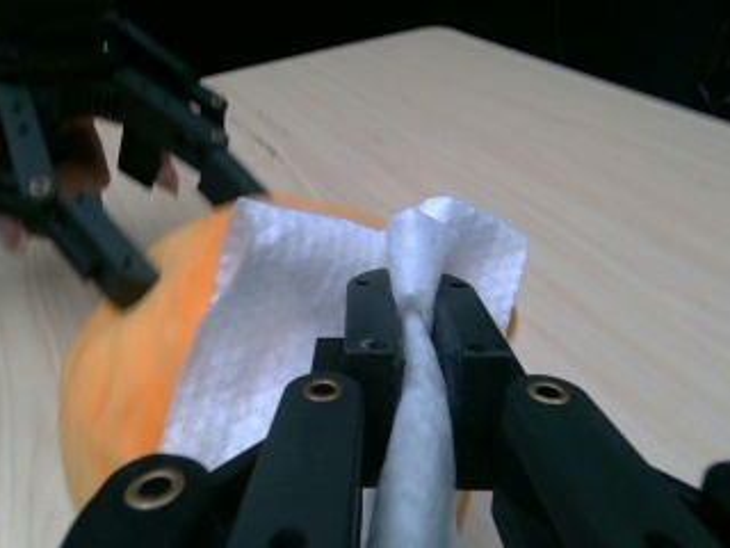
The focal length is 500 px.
Need to know if the spot at pixel <690, 204> is further from the camera than the spot at pixel <286, 113>. Yes or no?
no

Find the real distance, not the image one, between the spot at pixel <623, 480> and the spot at pixel <690, 204>. Answer in centimeters.
Estimated: 34.4 centimetres.

What's the distance to the spot at pixel <699, 218> from the camera position in centimeters?
Approximately 32.0 centimetres.

The spot at pixel <484, 247> and the spot at pixel <461, 307>: which is further from the camera?
That's the spot at pixel <484, 247>.

